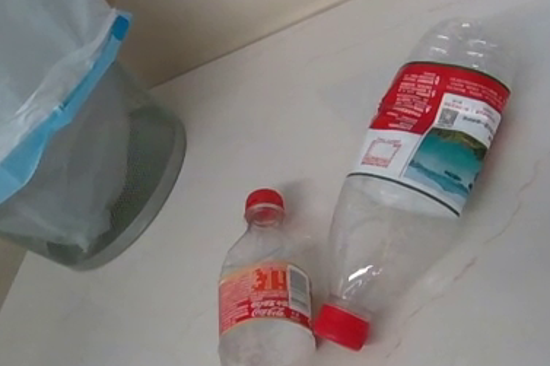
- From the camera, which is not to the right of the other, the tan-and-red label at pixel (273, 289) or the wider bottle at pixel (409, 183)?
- The tan-and-red label.
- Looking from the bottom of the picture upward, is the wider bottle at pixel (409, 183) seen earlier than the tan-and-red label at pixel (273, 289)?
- No.
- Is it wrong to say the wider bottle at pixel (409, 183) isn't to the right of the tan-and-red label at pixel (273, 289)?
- Yes.
